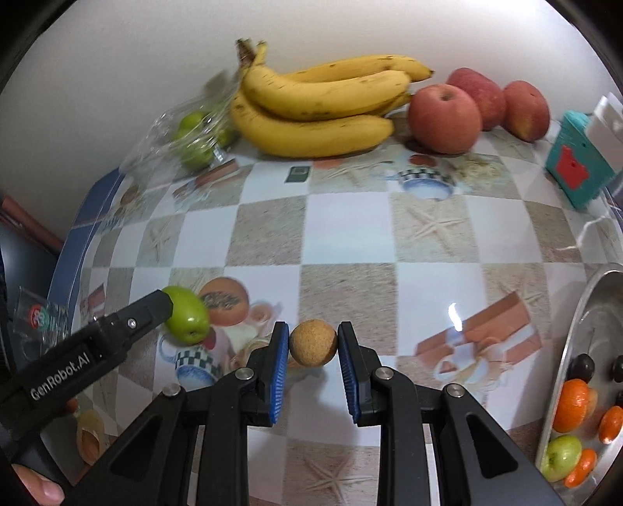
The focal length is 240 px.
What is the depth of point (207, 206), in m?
0.223
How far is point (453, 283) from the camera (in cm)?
14.0
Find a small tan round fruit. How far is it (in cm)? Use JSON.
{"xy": [312, 342], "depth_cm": 11.2}
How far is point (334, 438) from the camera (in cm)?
12.3
